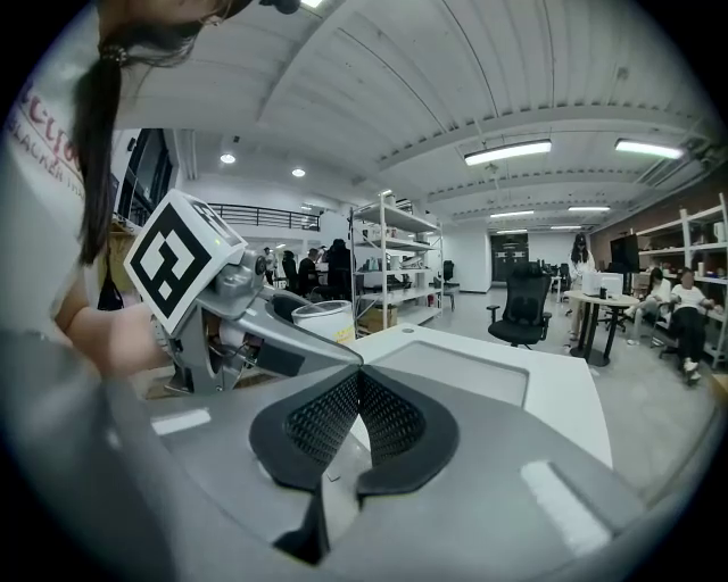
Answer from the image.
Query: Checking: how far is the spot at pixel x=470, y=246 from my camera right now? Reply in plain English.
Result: I'd estimate 4.39 m.
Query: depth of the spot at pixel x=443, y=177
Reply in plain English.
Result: 2.29 m, roughly.
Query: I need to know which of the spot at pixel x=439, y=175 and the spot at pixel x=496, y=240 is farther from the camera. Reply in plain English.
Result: The spot at pixel x=496, y=240 is farther.
